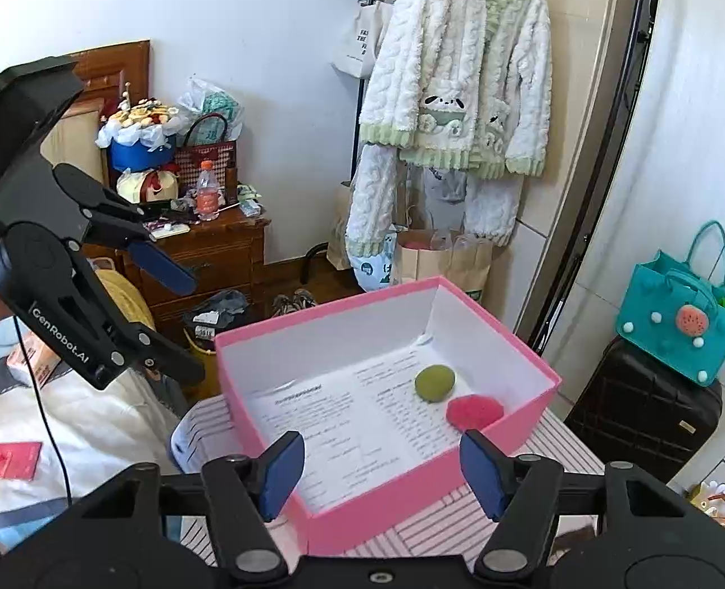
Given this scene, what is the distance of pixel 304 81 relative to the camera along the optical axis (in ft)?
4.538

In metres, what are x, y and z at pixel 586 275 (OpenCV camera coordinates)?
(0.640, -0.071, 1.087)

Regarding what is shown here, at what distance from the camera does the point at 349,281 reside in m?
1.909

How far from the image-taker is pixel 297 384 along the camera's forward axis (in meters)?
0.474

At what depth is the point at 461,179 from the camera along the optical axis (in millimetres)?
1450

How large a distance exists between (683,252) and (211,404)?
1.090m

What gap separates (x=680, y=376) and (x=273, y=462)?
3.406 ft

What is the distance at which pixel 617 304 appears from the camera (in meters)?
1.028

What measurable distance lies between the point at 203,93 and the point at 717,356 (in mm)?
1571

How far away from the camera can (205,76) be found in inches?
46.74

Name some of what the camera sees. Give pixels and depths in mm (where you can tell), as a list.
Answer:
- pink box (533,406): 368 mm
- fuzzy red plush (474,410): 437 mm
- bed (22,434)
- green plush ball (435,384): 473 mm

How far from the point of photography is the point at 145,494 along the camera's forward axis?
0.074 meters

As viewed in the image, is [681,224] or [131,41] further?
[131,41]

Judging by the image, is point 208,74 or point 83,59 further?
point 208,74

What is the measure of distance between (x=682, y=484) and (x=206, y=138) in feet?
6.107

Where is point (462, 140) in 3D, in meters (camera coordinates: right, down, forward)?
(0.252, -0.403, 1.015)

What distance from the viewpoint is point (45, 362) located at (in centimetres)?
69.4
